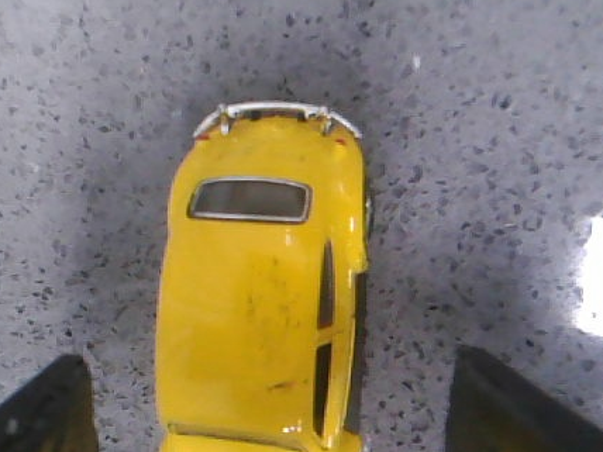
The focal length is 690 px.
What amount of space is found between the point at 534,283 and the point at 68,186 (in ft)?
0.384

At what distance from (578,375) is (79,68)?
0.462ft

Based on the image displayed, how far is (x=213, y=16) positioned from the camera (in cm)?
17.2

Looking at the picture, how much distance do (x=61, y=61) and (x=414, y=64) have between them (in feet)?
0.297

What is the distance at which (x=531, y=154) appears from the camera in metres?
0.158

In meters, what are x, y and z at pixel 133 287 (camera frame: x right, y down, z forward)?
(-0.043, 0.016, 0.176)

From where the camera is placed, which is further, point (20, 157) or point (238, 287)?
point (20, 157)

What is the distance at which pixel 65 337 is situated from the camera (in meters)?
0.180

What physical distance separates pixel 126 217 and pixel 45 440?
9.5 centimetres

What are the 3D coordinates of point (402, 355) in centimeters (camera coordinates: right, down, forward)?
(2.3, 3.0, 16.3)

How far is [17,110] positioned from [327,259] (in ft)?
0.339

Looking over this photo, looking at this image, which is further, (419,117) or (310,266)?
(419,117)

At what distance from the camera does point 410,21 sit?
16.3cm

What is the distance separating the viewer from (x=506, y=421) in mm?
95

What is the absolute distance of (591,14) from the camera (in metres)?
0.155

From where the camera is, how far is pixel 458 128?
6.33 inches

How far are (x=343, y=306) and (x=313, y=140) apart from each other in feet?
0.109

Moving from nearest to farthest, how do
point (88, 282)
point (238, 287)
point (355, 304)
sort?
point (238, 287) < point (355, 304) < point (88, 282)

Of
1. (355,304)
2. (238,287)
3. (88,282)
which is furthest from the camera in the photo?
(88,282)

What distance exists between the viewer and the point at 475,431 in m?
0.100

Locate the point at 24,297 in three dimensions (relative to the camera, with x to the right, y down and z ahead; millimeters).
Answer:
(-74, 19, 182)

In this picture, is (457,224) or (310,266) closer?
(310,266)

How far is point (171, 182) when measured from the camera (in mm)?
173
